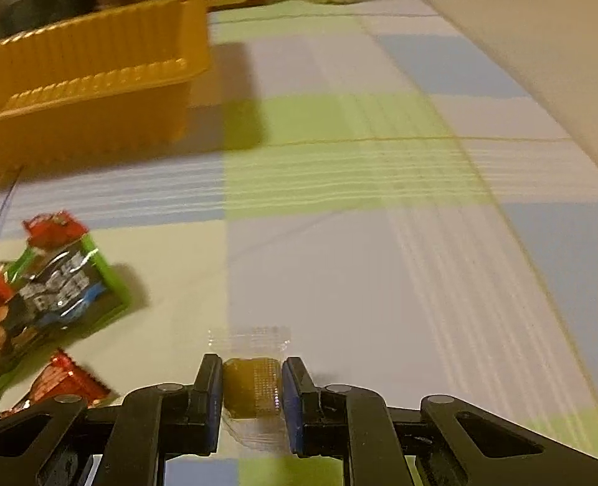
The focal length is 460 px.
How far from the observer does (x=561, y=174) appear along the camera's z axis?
0.311 meters

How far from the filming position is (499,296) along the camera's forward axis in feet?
0.774

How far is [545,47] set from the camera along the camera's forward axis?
36.3 centimetres

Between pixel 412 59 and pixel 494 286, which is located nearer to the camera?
pixel 494 286

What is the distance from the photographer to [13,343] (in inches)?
7.42

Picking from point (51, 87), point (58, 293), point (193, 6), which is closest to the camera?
point (58, 293)

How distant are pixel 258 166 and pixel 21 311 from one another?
0.183m

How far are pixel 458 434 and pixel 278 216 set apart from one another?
0.216 metres

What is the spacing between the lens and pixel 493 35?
0.449 m

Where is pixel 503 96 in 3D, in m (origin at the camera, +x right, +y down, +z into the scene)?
(0.194, -0.136, 0.393)

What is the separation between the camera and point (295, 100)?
1.251 feet

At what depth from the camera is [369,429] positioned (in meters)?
0.078

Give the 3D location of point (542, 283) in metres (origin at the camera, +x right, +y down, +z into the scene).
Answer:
(0.140, 0.022, 0.240)

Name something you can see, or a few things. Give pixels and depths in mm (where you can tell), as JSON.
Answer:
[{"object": "clear-wrapped amber candy", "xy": [249, 383]}, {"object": "worktop", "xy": [440, 262], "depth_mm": 254}, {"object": "orange tray", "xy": [53, 100]}]

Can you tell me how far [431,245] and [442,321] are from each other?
5.2 centimetres

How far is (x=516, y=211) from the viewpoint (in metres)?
0.283

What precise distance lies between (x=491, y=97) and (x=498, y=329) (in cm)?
25.6

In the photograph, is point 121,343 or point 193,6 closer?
point 121,343
